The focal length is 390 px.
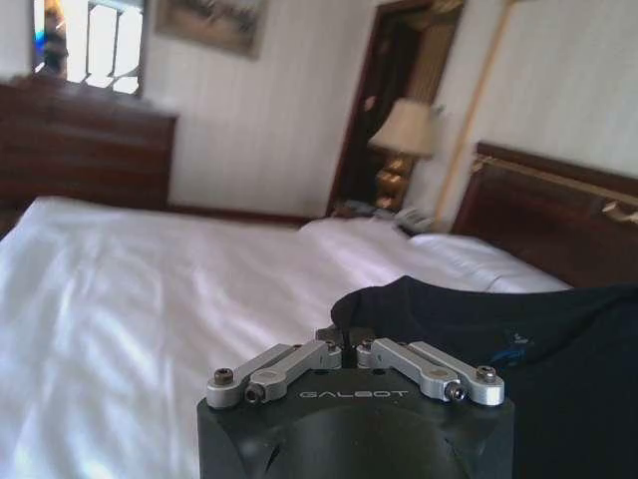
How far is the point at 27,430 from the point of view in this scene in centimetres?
57.6

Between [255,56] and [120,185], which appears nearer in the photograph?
[120,185]

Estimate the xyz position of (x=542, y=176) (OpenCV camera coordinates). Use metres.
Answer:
(1.073, -0.326, 1.885)

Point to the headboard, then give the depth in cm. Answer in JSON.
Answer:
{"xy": [558, 215], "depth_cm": 181.4}

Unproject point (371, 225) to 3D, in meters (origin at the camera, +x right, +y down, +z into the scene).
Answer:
(0.255, -0.094, 1.968)

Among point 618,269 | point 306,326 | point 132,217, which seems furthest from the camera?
point 618,269

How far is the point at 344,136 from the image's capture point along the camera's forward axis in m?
3.754

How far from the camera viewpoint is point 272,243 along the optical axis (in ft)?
5.104

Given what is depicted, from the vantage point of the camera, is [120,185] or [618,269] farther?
[120,185]

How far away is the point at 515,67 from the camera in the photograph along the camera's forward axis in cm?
211.2

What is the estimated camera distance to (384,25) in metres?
3.295

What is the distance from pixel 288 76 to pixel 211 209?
1.330m

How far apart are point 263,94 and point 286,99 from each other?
207 millimetres

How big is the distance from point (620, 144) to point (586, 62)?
439 mm

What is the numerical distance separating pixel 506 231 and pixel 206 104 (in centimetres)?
244.5

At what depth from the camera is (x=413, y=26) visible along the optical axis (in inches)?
122.44

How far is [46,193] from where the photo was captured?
2.558 metres

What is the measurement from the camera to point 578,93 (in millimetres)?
1807
